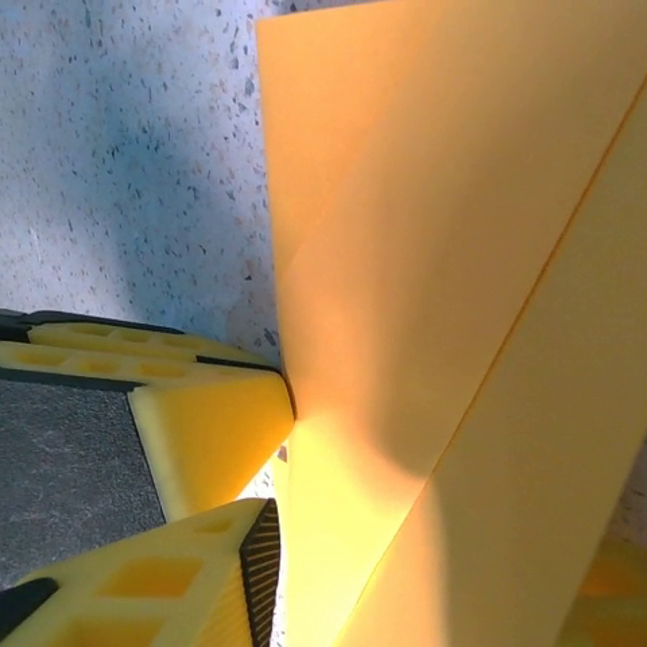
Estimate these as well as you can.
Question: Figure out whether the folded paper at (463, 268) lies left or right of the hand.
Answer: The folded paper at (463, 268)? right.

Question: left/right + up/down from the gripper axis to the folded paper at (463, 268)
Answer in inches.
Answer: It's 0.6 inches to the right and 1.8 inches up in the gripper's frame.

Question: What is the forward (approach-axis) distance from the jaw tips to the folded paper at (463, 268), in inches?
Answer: About 0.3 inches along the axis.

